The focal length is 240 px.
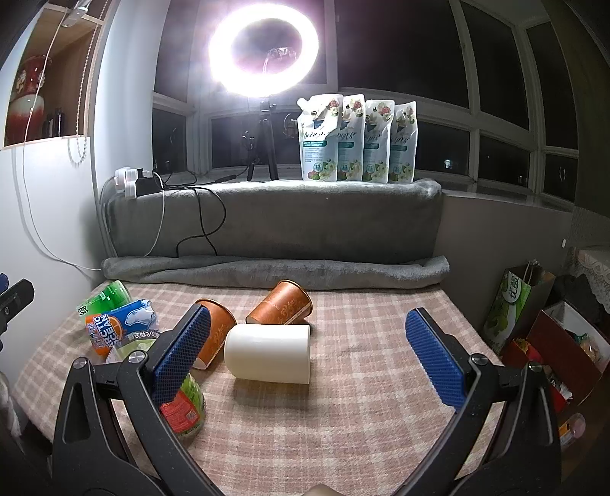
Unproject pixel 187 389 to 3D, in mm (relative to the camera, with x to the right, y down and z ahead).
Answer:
(-116, 144, 173)

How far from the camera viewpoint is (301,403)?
0.720 ft

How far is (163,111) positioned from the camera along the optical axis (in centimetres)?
78.4

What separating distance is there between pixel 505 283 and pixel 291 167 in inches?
42.38

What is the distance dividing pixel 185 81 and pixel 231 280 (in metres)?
1.133

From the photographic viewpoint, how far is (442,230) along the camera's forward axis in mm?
462

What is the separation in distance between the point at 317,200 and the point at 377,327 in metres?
0.254

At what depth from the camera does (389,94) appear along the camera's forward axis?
3.314ft

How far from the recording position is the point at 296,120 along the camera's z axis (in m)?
1.108

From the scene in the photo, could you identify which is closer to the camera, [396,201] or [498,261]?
[396,201]

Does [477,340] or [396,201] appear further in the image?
[396,201]

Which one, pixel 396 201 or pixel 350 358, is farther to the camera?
pixel 396 201

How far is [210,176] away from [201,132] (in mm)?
246

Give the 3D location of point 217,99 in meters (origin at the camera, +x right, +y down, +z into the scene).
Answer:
(-0.469, -0.748, 1.014)

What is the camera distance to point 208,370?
0.260 meters

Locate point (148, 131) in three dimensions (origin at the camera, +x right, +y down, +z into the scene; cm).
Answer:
(-58.1, -40.4, 65.2)

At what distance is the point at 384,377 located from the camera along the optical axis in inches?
9.81

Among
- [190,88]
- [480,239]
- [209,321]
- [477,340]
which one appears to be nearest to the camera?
[209,321]

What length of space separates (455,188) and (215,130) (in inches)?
55.05

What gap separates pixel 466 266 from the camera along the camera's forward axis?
0.490m

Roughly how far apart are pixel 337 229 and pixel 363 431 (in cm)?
36.2

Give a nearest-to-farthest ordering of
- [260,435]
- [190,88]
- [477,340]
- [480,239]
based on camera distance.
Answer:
1. [260,435]
2. [477,340]
3. [480,239]
4. [190,88]

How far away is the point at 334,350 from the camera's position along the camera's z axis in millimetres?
305
